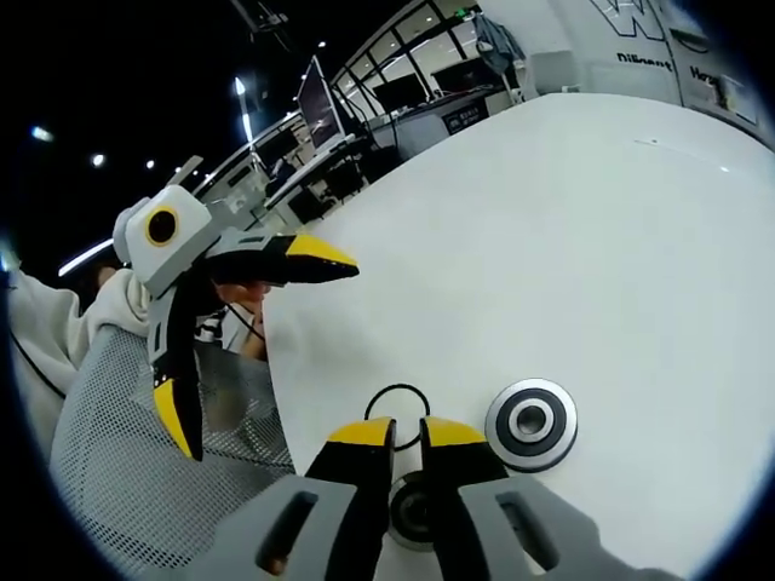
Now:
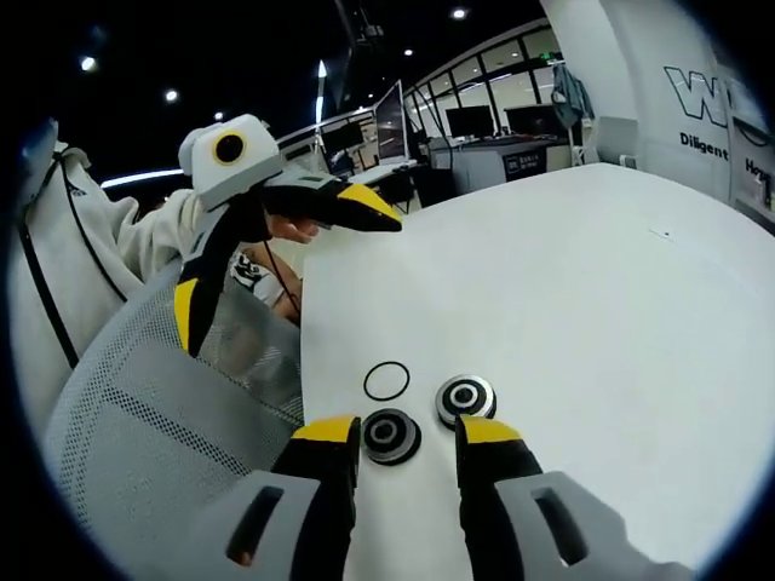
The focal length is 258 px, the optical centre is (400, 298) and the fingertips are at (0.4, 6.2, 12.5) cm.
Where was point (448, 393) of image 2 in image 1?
[505, 418]
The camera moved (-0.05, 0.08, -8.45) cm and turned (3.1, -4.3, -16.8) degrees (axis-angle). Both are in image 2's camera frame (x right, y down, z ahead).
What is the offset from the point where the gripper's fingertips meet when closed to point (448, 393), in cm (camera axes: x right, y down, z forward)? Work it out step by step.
In image 1: (505, 418)
Lens distortion: too large to triangulate
Depth by eye ≈ 17.3 cm
Right of the camera ≈ 3.4 cm
Down from the camera ≈ 6.8 cm
Offset = (right, down, depth) - fingertips = (3.4, 6.8, 17.3) - (0.4, 6.2, 12.5) = (3.0, 0.6, 4.8) cm
Between the fingers? no
